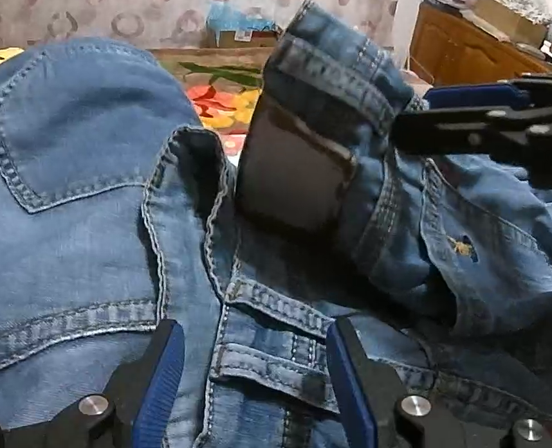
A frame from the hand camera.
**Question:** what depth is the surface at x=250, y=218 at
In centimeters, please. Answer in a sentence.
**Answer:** The estimated depth of the surface at x=250, y=218 from the camera is 16.4 centimeters.

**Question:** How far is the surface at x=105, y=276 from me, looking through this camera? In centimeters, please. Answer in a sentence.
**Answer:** The range from the camera to the surface at x=105, y=276 is 12.6 centimeters.

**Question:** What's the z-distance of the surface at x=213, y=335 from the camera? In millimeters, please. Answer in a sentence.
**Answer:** The distance between the lens and the surface at x=213, y=335 is 127 millimeters.

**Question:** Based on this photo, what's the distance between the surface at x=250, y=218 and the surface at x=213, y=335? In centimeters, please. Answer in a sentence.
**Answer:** distance from the surface at x=250, y=218 to the surface at x=213, y=335 is roughly 5.5 centimeters

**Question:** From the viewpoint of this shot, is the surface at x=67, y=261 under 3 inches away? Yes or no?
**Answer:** no

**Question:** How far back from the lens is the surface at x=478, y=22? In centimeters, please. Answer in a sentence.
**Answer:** The distance between the lens and the surface at x=478, y=22 is 152.4 centimeters.

